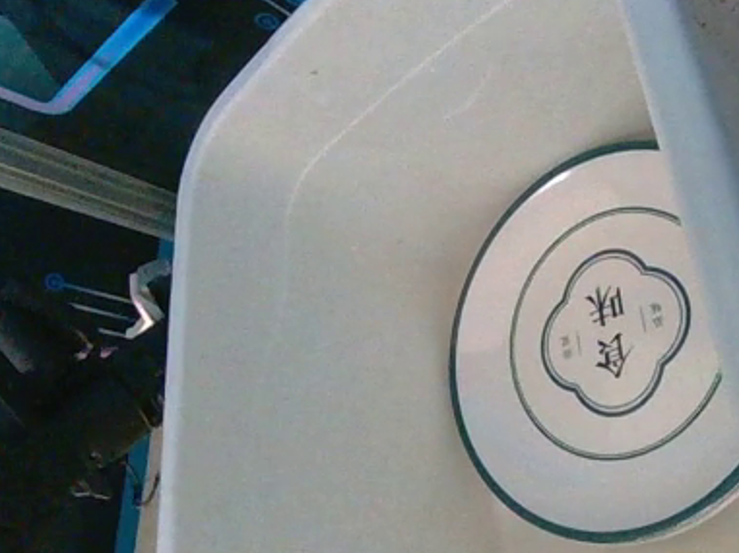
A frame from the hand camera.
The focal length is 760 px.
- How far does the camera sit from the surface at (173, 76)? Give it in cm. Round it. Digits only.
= 64
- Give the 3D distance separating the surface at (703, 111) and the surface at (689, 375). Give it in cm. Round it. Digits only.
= 18
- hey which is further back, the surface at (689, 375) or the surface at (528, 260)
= surface at (528, 260)
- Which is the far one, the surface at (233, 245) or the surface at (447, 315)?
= surface at (447, 315)
